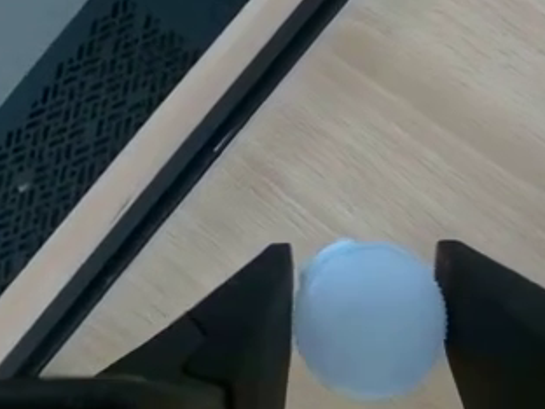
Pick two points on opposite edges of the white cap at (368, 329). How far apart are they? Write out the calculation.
Real span ≈ 2.6 cm
Edges: (363, 399), (376, 242)
Span in the image = √((376 - 363)² + (399 - 242)²) = 158 px
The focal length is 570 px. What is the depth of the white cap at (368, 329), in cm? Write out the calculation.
Depth = focal length × real span / span in the image = 570 × 2.6 / 158 = 9.4 cm
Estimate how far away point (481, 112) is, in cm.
16.4
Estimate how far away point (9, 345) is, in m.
0.195
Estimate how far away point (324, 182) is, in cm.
16.5
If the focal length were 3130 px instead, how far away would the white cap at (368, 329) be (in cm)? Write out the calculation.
Depth = focal length × real span / span in the image = 3130 × 2.6 / 158 = 51.5 cm
